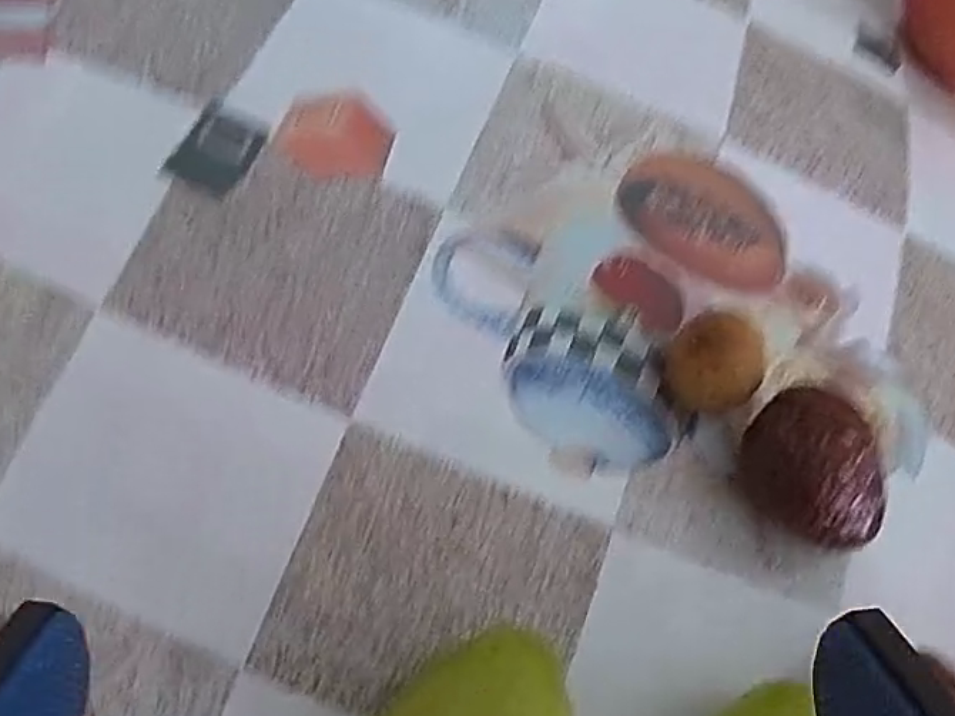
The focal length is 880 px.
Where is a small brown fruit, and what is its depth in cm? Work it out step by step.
Position in the image: (717, 361)
Endpoints: (664, 360), (766, 360)
Apparent size = 766 - 664 = 102 px
True size: about 2.4 cm
Distance from the camera = focal length * true size / apparent size = 880 * 2.4 / 102 = 20.7 cm
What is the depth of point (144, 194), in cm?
20.6
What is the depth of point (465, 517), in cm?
19.0
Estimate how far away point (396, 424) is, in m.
0.196
